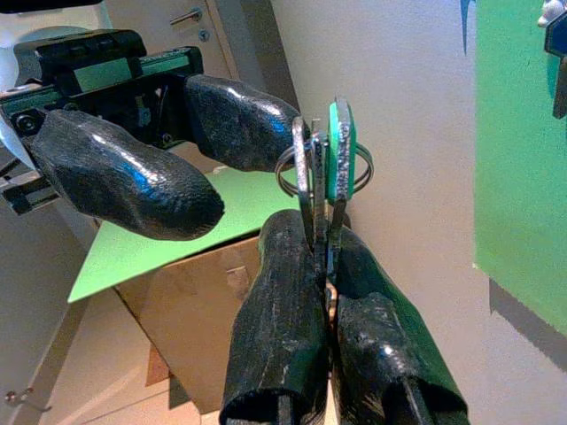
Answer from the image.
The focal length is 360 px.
> From the camera's point of view, is the spot at pixel x=532, y=336 or the spot at pixel x=213, y=198 farther away?
I think the spot at pixel x=532, y=336.
> Give me the difference in range between the spot at pixel x=478, y=61 and the spot at pixel x=7, y=96, the first being farther.
Estimated 129 millimetres.
> Checking: how far is the spot at pixel x=337, y=342 from my camera right now?
I'd say 65 millimetres.
> What is the depth value of the spot at pixel x=543, y=65?
Somewhere near 196 millimetres.
> Could you estimate how far the spot at pixel x=187, y=195 is from the camera?
The camera is 78 millimetres from the spot at pixel x=187, y=195.
> How far is the spot at pixel x=7, y=96 located from the spot at pixel x=213, y=198?
Close to 89 millimetres.
> How far would I have to move to get from the spot at pixel x=532, y=336 to the spot at pixel x=187, y=195 in a straight line?
About 352 millimetres.
